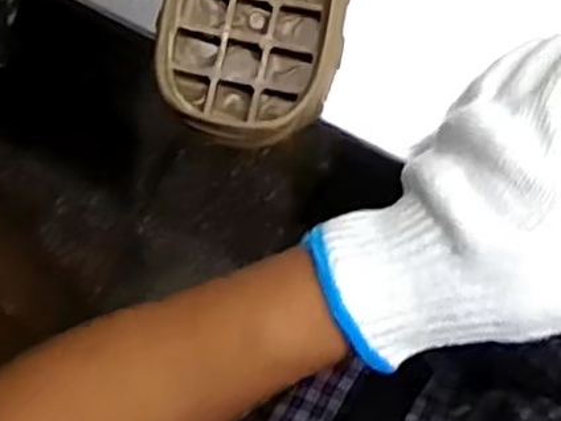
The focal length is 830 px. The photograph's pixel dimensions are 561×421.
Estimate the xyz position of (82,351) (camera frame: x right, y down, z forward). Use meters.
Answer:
(-0.093, 0.066, 0.388)

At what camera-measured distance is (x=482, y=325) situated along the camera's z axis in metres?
0.346

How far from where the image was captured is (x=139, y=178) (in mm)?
1092

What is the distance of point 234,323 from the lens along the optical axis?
1.193 ft

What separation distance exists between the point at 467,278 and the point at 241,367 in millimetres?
101

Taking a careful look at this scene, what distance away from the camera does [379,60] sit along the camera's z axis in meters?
0.431

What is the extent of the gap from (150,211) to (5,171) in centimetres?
21.0

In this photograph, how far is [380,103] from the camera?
43.1cm

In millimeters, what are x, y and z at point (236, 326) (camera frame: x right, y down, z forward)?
(-20, 49, 363)

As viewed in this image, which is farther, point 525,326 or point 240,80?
point 240,80

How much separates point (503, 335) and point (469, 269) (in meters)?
0.033

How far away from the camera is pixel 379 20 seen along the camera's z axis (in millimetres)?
429

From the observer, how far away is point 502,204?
1.078 feet

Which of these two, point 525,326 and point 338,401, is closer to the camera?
point 525,326

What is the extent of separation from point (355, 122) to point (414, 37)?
0.173ft

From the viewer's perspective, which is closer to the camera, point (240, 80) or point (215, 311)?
point (215, 311)

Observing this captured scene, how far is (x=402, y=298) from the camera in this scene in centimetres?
34.8

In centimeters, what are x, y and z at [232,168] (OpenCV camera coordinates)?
(-6.5, -5.6, 111.9)

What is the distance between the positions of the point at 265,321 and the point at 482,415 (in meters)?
0.260

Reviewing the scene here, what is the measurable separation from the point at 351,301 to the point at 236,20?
0.156 m

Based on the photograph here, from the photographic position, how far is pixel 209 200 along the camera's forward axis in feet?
3.676

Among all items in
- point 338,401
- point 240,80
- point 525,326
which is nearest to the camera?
point 525,326

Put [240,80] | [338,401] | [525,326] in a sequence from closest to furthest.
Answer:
[525,326] → [240,80] → [338,401]
